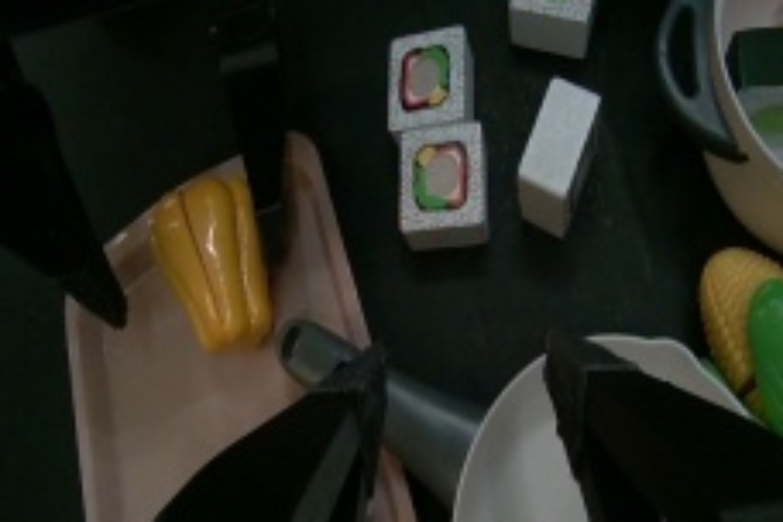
Operator: Measuring x from the photo's centre, increasing to the left, is the pink tray located at (152, 406)'s horizontal error positive or negative?
Robot: positive
Operator: Turning the image 90 degrees clockwise, in which half would the pink tray located at (152, 406) land, bottom or top?
Robot: top
